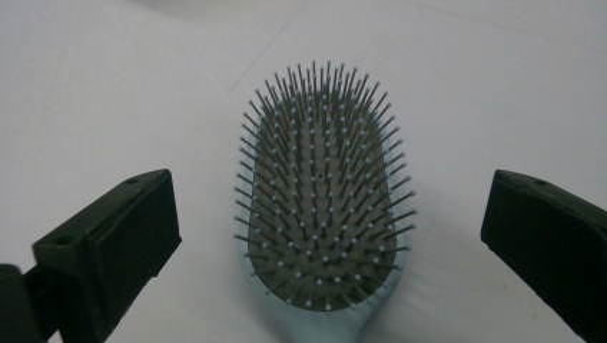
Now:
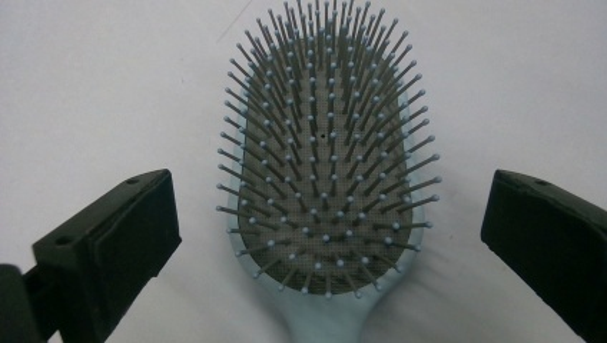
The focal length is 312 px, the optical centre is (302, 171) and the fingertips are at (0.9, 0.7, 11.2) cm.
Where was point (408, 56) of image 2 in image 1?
[389, 112]
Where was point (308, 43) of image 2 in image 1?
[307, 101]
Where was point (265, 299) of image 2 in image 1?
[271, 319]
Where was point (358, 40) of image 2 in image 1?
[348, 99]
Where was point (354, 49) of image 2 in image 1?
[345, 106]
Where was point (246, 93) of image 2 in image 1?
[257, 141]
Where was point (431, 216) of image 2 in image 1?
[413, 244]
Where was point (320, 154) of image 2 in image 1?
[318, 191]
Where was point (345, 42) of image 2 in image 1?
[338, 100]
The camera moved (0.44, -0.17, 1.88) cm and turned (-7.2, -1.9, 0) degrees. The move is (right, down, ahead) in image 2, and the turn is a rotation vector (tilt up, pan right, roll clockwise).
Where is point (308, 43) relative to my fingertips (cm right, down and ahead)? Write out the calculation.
In image 1: (307, 101)
Lens distortion: small
Corrected for the turn = (307, 101) rotated by (7.2, 1.9, 0) degrees = (318, 58)
Parallax in y = 58 - 43 = 15 px
Pixels from centre = 58 - 171 = -113 px
Depth = (focal length * move down - pixels from centre * move ahead) / parallax = (312 * (-0.17) - (-113) * 1.88) / 15 = (-53.04 - (-212.44)) / 15 = 159.4 / 15 = 10.6 cm
Right of the camera = (x - centre x) * depth / focal length = (308 - 302) * 10.6 / 312 = 0.2 cm
Down from the camera = (y - centre y) * depth / focal length = (43 - 171) * 10.6 / 312 = -4.3 cm
From the fingertips = (right, down, depth) - fingertips = (0.2, -4.3, 10.6) - (0.9, 0.7, 11.2) = (-0.7, -5.0, -0.6) cm
If I closed now, would that point be between the fingertips? no
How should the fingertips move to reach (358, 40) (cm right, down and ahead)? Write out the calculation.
In image 1: (348, 99)
Lens distortion: small
Corrected for the turn = (348, 99) rotated by (7.2, 1.9, 0) degrees = (361, 56)
Parallax in y = 56 - 40 = 16 px
Pixels from centre = 56 - 171 = -115 px
Depth = (focal length * move down - pixels from centre * move ahead) / parallax = (312 * (-0.17) - (-115) * 1.88) / 16 = (-53.04 - (-216.2)) / 16 = 163.16 / 16 = 10.2 cm
Right of the camera = (x - centre x) * depth / focal length = (358 - 302) * 10.2 / 312 = 1.8 cm
Down from the camera = (y - centre y) * depth / focal length = (40 - 171) * 10.2 / 312 = -4.3 cm
From the fingertips = (right, down, depth) - fingertips = (1.8, -4.3, 10.2) - (0.9, 0.7, 11.2) = (0.9, -5.0, -1.0) cm
If I closed now, would that point be between the fingertips? no
